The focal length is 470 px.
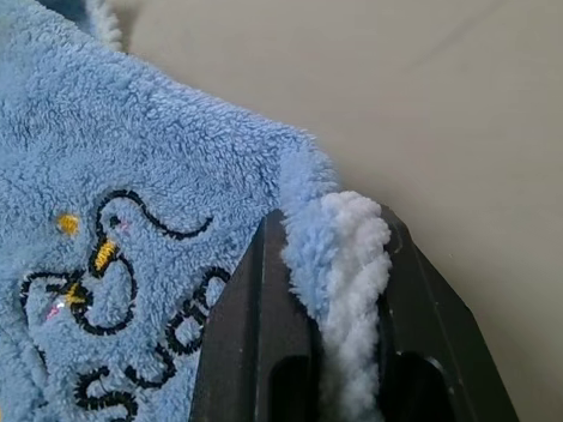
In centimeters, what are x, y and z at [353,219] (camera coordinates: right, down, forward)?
(1.1, 0.1, 7.2)

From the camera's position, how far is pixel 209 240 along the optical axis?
0.099m

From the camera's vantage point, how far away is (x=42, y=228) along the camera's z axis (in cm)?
10.7

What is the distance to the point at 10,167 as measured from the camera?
0.371ft

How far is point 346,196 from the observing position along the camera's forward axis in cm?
7.8

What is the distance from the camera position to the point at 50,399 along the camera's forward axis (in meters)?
0.098

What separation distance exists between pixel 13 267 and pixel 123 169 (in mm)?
33

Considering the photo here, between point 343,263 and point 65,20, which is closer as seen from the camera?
point 343,263

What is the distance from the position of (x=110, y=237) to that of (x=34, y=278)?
0.019 metres

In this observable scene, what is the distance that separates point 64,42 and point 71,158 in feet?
0.103

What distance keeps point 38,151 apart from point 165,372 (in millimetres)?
60

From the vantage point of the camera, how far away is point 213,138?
100mm

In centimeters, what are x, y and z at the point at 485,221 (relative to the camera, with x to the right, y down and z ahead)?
(4.8, 0.2, 11.2)

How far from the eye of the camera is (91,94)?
10.9 centimetres

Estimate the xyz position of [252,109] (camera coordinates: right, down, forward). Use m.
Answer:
(-0.008, -0.029, 0.133)

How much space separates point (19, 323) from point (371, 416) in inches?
3.08

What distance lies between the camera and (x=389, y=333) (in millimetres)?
63

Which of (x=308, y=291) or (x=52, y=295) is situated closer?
(x=308, y=291)

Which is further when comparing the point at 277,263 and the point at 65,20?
the point at 65,20

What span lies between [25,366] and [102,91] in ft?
0.205

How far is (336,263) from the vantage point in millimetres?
68
